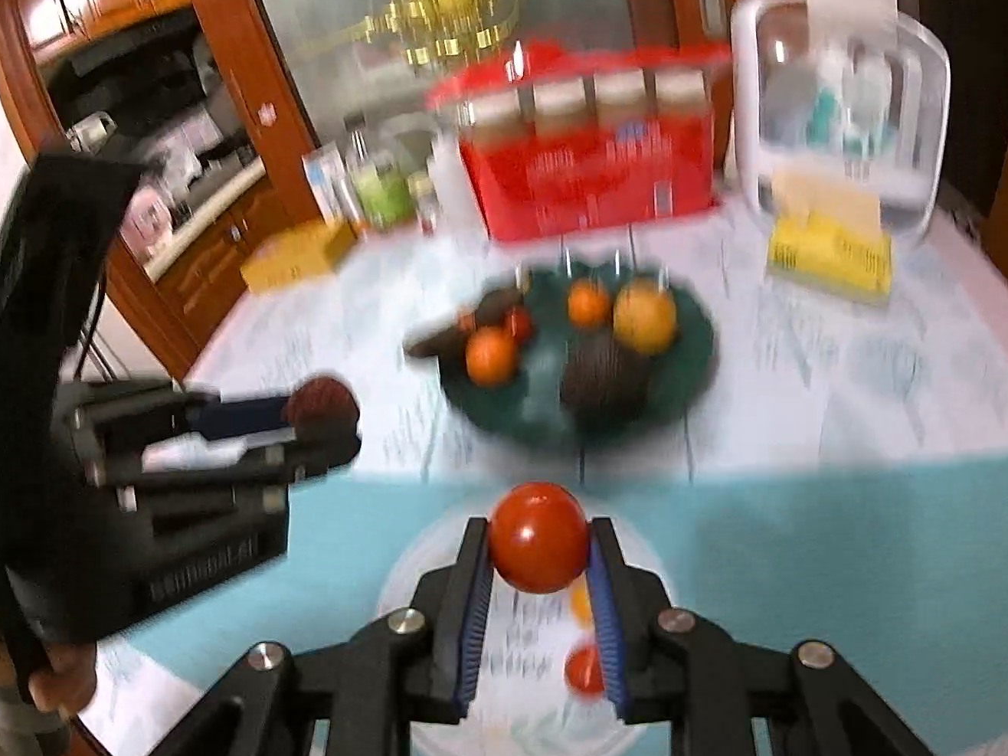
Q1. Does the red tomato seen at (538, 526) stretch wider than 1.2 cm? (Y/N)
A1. Y

